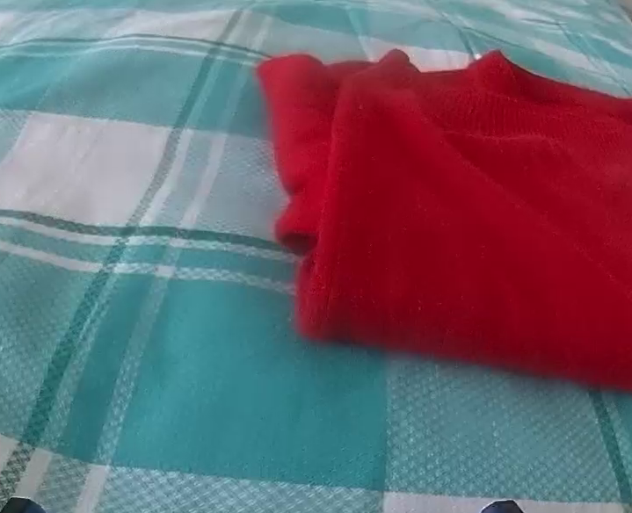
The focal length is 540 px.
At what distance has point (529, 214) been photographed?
195mm

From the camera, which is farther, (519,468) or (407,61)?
(407,61)

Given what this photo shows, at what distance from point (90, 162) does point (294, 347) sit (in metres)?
0.134

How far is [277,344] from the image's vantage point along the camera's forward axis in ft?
0.537

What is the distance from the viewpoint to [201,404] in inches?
5.65

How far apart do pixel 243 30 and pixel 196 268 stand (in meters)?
0.233

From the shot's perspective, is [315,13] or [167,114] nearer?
[167,114]

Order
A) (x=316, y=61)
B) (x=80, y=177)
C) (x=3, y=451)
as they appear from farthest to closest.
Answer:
(x=316, y=61), (x=80, y=177), (x=3, y=451)

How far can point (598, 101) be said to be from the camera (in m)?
0.358

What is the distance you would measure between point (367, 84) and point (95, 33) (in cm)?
19.3

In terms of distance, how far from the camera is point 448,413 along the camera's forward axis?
151 mm

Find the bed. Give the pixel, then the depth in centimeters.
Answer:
(56, 260), 18.0 centimeters

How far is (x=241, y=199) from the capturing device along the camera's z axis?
22.1 cm

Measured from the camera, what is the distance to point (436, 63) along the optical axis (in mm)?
369

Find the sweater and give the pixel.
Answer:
[556,227]

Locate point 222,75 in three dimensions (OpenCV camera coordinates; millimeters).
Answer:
(-50, -104, 296)

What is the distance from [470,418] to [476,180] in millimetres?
95

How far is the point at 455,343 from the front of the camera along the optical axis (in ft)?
0.528

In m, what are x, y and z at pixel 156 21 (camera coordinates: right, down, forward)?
(-0.107, -0.172, 0.353)
